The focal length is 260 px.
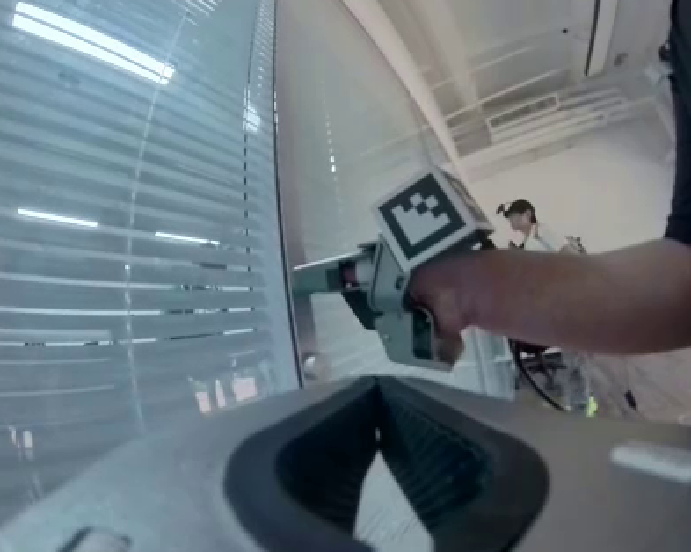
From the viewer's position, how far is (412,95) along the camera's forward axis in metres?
1.259

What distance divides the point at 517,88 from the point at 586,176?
1279 mm

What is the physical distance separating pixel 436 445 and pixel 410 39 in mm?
2715

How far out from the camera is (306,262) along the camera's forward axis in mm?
350

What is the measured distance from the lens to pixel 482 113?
2534 millimetres

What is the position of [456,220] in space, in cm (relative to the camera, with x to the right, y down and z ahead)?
(8.0, -3.9, 17.9)

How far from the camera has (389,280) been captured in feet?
0.671

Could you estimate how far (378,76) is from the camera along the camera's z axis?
87.7cm

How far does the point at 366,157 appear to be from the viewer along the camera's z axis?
1.961 feet

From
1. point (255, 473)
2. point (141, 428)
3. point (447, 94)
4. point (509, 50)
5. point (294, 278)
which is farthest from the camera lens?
point (447, 94)

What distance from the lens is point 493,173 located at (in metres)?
2.840

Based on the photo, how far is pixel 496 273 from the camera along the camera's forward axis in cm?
18.5

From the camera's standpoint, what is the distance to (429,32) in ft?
5.410

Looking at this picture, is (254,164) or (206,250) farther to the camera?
(254,164)

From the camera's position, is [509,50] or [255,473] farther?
[509,50]

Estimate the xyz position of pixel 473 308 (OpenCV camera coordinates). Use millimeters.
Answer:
(99, 27, 194)

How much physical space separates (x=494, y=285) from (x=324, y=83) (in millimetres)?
559

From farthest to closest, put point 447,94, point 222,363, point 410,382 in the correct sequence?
point 447,94, point 222,363, point 410,382

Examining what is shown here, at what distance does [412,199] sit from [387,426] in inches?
6.21

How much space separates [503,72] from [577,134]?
1.191m

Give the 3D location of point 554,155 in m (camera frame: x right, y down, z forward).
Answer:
(2.481, -1.380, 2.418)

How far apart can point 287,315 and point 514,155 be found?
11.135 feet

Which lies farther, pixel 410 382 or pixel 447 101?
pixel 447 101
